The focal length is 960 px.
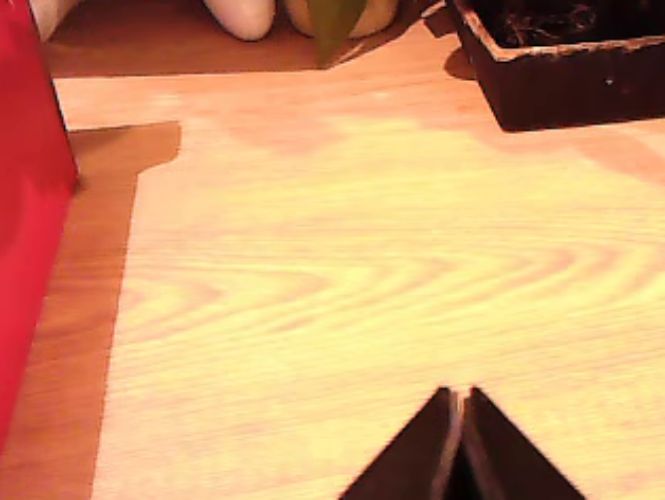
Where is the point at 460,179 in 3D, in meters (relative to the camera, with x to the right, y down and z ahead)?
(0.055, -0.031, 0.413)

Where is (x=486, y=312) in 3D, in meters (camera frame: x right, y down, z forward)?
(0.054, 0.022, 0.339)

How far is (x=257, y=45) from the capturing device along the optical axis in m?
0.547

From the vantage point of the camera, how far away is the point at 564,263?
0.357m

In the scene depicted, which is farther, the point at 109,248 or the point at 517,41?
the point at 517,41

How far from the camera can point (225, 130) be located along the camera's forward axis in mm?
468

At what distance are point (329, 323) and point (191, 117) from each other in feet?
0.584

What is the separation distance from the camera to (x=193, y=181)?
43.2 centimetres

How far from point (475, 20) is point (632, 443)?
0.764ft

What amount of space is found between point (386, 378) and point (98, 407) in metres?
0.092

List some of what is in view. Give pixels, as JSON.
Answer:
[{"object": "potted plant", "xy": [604, 37]}]

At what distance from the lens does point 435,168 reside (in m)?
0.423

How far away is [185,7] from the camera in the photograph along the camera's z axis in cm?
59.8

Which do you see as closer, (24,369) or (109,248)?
(24,369)

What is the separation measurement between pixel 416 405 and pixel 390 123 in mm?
188

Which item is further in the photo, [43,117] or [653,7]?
[653,7]

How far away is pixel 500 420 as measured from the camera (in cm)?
11.7

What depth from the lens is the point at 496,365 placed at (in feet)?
1.042
